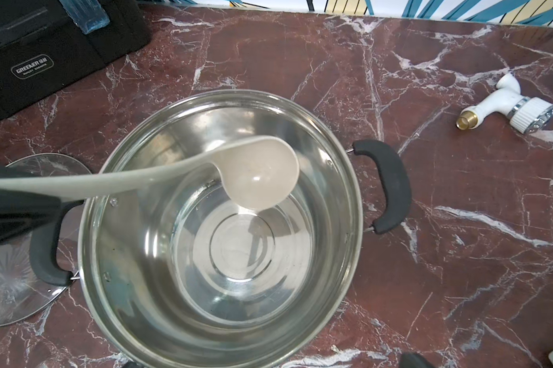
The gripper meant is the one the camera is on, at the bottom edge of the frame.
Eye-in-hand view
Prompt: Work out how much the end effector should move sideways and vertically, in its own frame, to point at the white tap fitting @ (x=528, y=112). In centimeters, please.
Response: 32.7 to the right, 4.5 up

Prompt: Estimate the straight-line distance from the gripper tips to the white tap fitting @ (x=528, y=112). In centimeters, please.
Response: 44.4

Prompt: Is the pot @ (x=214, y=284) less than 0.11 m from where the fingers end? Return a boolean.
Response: False

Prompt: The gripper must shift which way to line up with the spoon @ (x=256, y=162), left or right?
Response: left

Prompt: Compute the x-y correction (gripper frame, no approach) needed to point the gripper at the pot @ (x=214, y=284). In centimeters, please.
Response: 7.2 to the left, 13.7 down

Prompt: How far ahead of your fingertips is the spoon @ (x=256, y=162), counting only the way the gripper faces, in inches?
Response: 8.4

